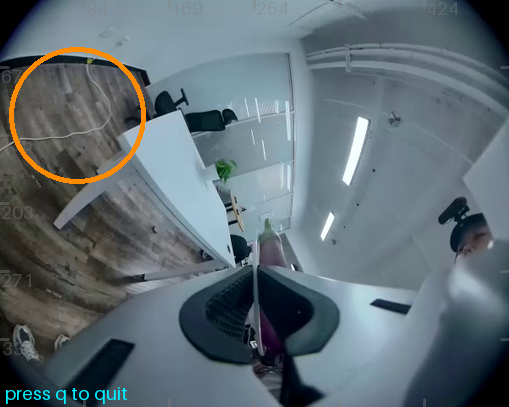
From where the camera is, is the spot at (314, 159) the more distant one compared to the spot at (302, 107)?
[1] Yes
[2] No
1

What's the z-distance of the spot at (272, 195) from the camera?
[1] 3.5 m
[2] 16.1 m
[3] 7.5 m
1

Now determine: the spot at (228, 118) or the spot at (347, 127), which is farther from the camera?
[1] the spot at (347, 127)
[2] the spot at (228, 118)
1

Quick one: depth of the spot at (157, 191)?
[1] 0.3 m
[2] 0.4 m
1

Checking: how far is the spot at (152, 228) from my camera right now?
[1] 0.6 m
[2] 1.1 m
2

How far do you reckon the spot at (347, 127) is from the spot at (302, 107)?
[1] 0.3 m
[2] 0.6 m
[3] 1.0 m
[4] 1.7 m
3

